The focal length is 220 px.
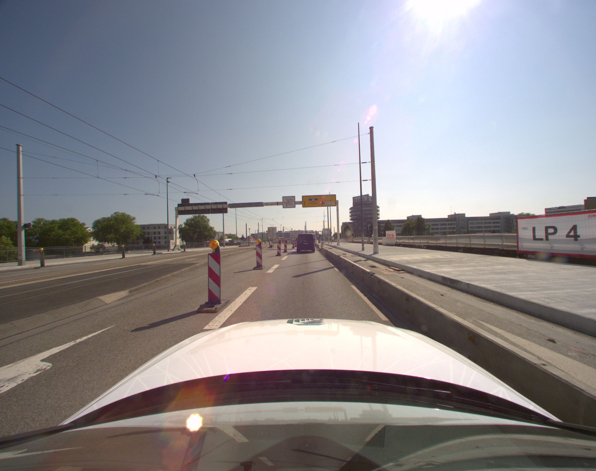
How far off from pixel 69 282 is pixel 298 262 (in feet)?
31.7

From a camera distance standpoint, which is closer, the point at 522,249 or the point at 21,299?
the point at 21,299

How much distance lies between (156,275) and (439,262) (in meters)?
12.1

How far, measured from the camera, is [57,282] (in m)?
7.66

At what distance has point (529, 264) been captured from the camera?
8322 mm

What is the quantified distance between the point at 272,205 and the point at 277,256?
21591mm

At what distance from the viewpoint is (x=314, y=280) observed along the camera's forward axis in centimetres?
788

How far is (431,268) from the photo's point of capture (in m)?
8.74

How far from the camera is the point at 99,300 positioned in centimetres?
525

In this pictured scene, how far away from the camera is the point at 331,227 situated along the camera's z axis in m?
52.4

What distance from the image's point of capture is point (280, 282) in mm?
7578

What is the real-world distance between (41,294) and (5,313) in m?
2.14

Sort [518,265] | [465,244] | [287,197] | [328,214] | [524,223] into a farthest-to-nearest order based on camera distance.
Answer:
[328,214], [287,197], [465,244], [524,223], [518,265]

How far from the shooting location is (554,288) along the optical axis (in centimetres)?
509

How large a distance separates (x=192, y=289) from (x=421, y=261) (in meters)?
9.99

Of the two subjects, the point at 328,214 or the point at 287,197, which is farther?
the point at 328,214

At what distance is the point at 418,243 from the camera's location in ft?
70.0

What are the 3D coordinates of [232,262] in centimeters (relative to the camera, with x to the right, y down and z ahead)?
(-446, 178, 1428)

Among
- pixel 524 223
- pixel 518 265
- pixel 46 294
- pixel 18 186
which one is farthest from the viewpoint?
pixel 18 186

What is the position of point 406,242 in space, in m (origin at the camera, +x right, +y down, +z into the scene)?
(11.20, 0.89, 23.93)

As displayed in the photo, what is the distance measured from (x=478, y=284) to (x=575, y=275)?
9.89ft

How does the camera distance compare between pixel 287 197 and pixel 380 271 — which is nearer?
pixel 380 271

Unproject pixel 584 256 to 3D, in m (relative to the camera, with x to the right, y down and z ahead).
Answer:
(10.74, 0.84, 8.47)
